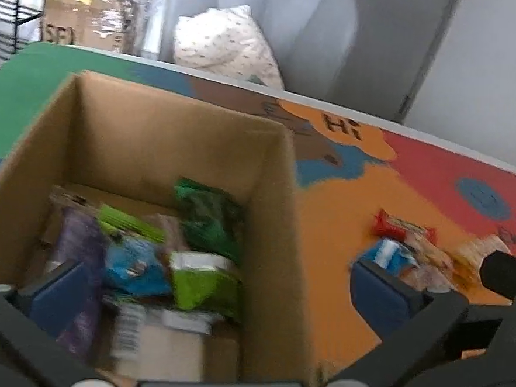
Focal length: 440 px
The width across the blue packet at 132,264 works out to 34mm.
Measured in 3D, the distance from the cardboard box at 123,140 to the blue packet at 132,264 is 107mm.
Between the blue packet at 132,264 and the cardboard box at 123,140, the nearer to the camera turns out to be the blue packet.
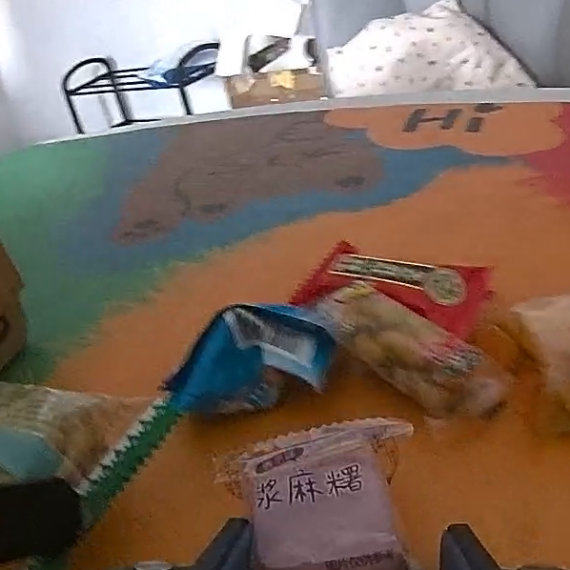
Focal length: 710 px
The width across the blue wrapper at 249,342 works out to 33mm.
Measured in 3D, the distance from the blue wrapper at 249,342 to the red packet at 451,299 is 71mm.
